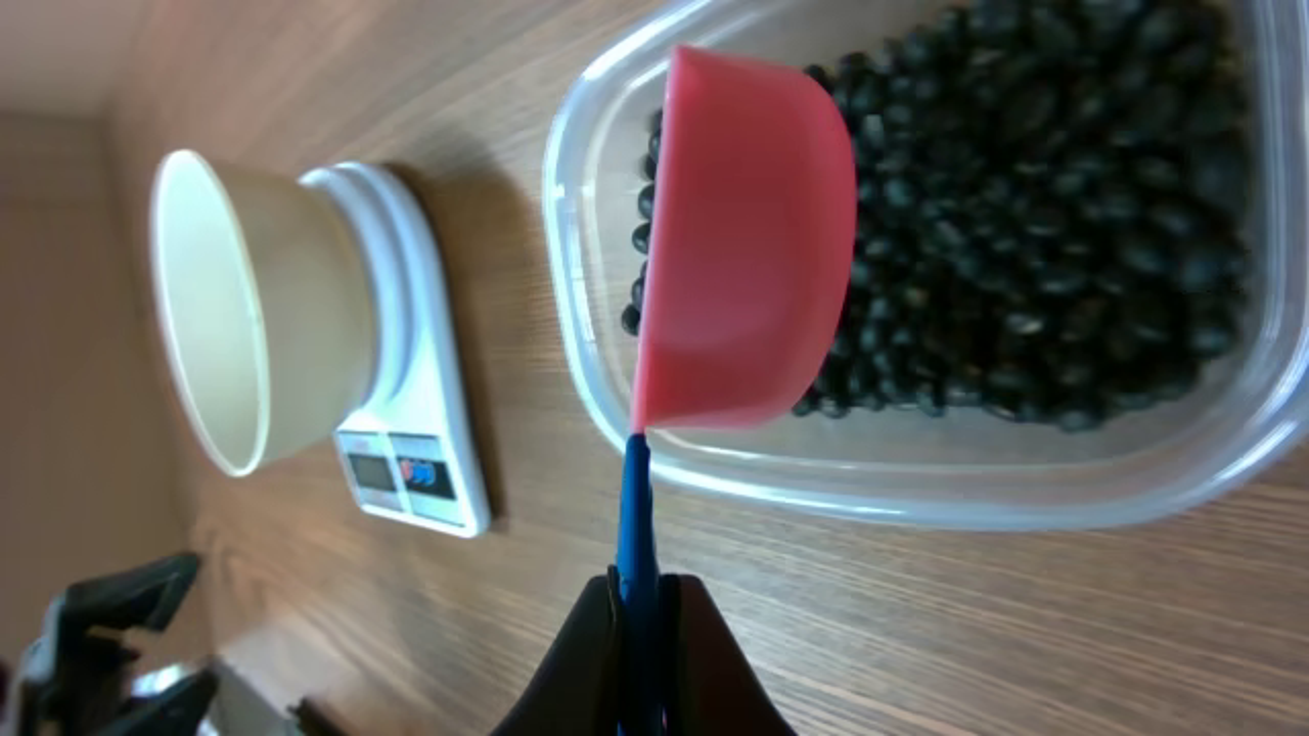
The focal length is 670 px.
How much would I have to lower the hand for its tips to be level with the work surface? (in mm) 138 mm
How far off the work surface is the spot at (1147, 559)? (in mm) 0 mm
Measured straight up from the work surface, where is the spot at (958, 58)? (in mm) 37 mm
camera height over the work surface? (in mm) 200 mm
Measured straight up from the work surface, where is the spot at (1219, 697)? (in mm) 0 mm
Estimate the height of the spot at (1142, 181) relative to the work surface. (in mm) 37 mm
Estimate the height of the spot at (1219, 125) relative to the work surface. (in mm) 43 mm
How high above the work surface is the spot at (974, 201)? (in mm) 25 mm
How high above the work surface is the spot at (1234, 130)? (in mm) 41 mm
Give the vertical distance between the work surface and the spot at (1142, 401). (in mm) 46 mm
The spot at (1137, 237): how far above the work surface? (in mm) 37 mm
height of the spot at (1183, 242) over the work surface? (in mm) 39 mm
